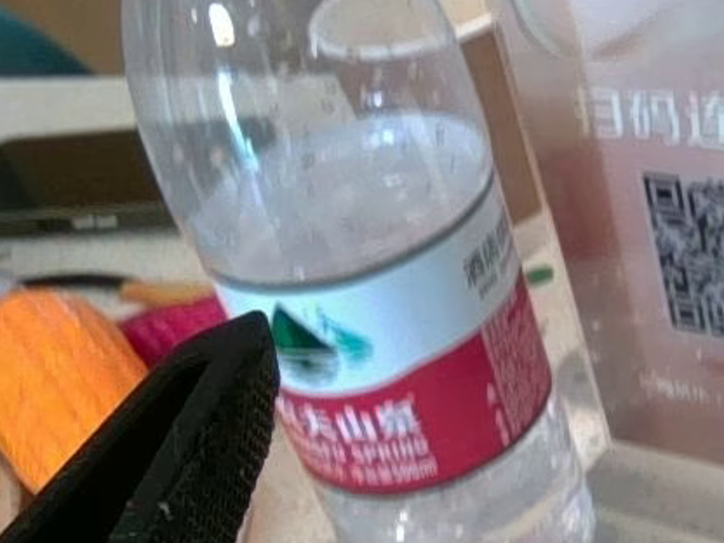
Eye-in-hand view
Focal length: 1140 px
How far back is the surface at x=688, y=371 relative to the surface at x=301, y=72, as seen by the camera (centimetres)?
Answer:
6.8 cm.
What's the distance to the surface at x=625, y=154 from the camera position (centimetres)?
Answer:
24.5 cm.
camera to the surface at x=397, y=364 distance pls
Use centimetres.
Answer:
22.3 cm.
